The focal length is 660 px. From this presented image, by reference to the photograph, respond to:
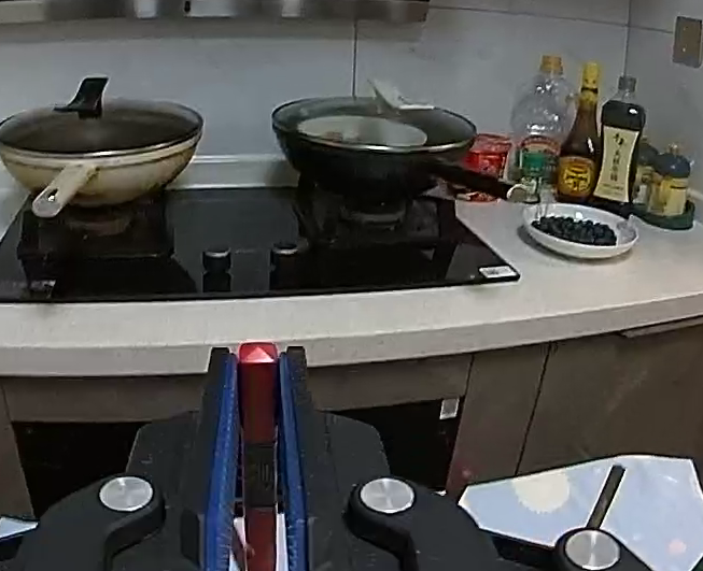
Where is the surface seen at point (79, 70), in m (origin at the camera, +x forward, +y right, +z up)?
(1.097, -0.497, 0.391)

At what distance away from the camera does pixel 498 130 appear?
1.37 m

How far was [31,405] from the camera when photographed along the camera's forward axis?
73.0 cm

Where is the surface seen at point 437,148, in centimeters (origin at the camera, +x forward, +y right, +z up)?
(90.7, 12.2, 18.8)

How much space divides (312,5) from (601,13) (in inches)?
26.79

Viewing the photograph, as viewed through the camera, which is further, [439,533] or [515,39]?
[515,39]

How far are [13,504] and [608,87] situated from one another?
4.384 ft

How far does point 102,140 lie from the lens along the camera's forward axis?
0.84 m

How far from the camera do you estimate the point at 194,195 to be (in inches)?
46.16

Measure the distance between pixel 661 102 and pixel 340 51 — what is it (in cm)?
70.5

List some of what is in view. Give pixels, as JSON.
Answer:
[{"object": "red chopstick", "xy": [257, 569]}]

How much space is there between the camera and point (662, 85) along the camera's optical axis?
127.3 centimetres

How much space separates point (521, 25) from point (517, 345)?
75.4 cm

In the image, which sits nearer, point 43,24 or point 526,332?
point 526,332

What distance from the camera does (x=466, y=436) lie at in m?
0.93

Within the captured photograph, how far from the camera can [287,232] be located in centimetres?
103.6

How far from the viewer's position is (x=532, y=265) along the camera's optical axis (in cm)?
99.1

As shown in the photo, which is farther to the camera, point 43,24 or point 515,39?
point 515,39
